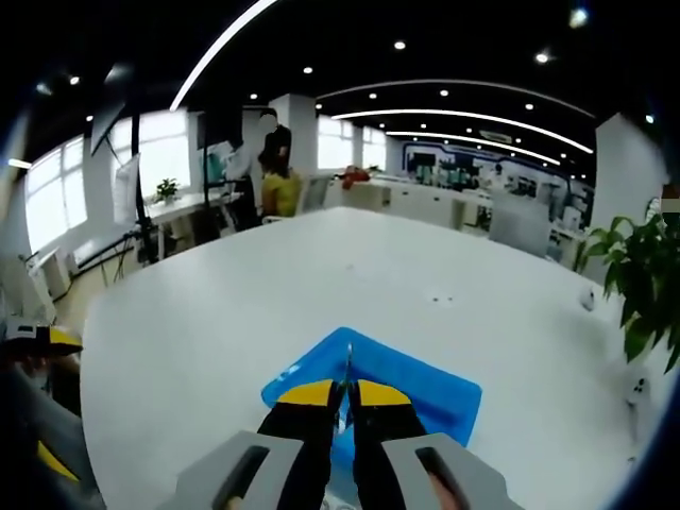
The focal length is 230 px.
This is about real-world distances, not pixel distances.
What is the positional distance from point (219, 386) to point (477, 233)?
4.251 meters

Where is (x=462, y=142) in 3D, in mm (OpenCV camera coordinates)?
(2850, -3065, 4150)

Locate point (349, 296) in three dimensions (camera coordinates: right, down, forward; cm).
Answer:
(1.1, 4.5, 39.3)

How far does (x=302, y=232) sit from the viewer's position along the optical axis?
732 mm

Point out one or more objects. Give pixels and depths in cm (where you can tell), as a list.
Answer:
- container (425, 388): 19.4 cm
- tweezers (347, 368)

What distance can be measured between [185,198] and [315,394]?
301.0cm

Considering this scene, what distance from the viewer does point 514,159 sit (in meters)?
3.543

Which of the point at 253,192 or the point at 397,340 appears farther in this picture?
the point at 253,192

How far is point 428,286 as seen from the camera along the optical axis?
42.9 cm

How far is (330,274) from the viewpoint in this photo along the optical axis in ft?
1.523

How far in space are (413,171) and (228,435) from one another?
5562mm

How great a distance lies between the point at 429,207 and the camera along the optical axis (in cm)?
230.6

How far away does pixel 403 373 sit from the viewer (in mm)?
207

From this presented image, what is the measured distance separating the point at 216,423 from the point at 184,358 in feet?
0.383

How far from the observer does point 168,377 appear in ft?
0.652

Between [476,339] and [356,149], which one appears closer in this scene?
[476,339]

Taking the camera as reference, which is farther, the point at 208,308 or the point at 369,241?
the point at 369,241

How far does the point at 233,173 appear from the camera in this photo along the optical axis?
202.4 centimetres
